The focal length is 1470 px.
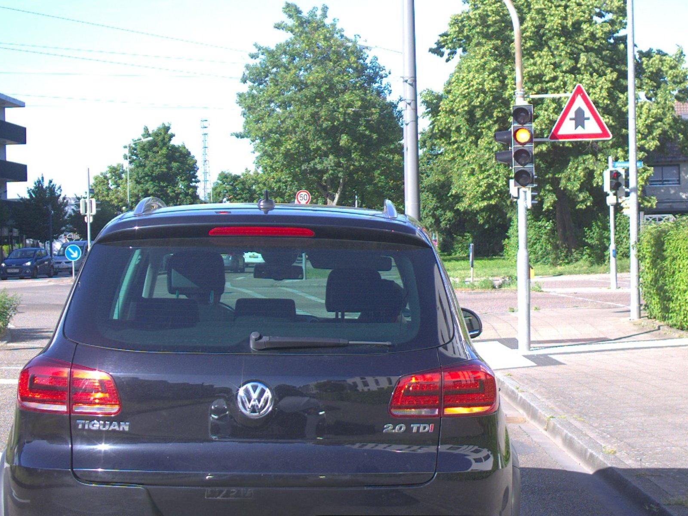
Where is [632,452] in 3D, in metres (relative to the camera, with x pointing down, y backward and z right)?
(1.32, -10.08, 1.98)

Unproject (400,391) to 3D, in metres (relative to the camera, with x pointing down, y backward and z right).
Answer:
(0.42, -4.71, 0.18)

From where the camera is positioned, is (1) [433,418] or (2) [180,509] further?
(1) [433,418]

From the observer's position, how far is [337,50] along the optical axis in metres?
67.7

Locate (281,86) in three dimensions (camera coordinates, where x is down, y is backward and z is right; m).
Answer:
(-7.88, -68.18, -2.87)

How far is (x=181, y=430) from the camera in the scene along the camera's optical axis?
15.4 feet

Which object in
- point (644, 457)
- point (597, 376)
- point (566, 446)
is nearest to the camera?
point (644, 457)

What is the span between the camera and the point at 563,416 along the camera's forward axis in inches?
478

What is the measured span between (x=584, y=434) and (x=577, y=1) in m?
40.3

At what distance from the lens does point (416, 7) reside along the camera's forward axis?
5154 centimetres

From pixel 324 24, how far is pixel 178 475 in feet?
209

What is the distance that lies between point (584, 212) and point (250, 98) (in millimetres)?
22343

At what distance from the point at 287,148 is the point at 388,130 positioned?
4761 mm

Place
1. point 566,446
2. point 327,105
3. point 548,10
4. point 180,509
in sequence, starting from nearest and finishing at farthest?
1. point 180,509
2. point 566,446
3. point 548,10
4. point 327,105

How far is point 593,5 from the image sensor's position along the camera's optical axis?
165 ft

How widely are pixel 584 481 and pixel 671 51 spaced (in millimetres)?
44114

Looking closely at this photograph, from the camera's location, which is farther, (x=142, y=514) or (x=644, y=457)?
(x=644, y=457)

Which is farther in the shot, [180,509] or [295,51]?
[295,51]

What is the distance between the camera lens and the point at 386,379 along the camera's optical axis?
188 inches

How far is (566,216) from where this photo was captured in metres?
58.8

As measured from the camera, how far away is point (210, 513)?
4.70m

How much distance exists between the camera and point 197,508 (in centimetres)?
478

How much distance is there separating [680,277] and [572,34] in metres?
29.6
